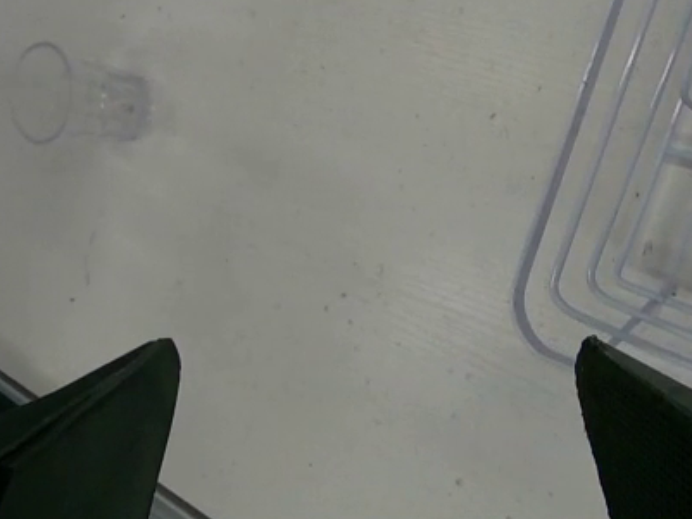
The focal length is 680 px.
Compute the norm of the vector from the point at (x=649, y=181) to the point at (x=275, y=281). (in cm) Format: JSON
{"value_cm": 22.8}
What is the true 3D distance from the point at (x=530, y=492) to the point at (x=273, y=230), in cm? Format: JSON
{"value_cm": 21.3}
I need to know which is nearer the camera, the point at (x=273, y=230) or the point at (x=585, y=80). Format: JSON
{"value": "point at (x=585, y=80)"}
